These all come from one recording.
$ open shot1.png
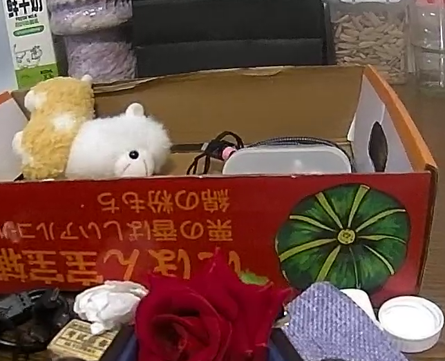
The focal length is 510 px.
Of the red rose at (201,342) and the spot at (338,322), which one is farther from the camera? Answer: My answer is the spot at (338,322).
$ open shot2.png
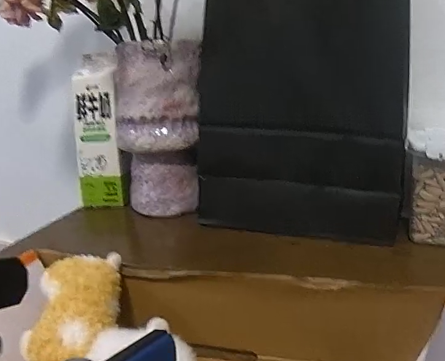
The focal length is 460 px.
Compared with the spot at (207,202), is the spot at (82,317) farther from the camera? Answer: no
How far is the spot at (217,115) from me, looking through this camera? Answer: Somewhere near 22.4 inches.
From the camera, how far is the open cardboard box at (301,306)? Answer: I'd say 11.7 inches.
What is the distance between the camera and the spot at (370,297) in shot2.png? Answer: 11.0 inches, roughly.
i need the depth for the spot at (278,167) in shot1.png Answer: The spot at (278,167) in shot1.png sits about 10.5 inches away.
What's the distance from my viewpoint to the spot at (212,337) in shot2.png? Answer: Close to 13.0 inches.
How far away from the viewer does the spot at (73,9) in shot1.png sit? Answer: Around 27.0 inches.
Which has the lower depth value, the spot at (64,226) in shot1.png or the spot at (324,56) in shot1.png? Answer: That's the spot at (64,226) in shot1.png.
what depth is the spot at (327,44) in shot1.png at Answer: It's roughly 25.4 inches from the lens.
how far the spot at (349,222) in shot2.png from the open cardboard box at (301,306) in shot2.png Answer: It comes to 9.6 inches.
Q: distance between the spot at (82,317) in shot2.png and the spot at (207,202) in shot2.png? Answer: About 12.9 inches apart.
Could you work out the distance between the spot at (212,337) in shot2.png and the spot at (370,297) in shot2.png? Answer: About 4.9 inches apart.
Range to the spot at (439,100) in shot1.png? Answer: Its depth is about 22.2 inches.
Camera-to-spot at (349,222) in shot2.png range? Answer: The depth is 20.4 inches.
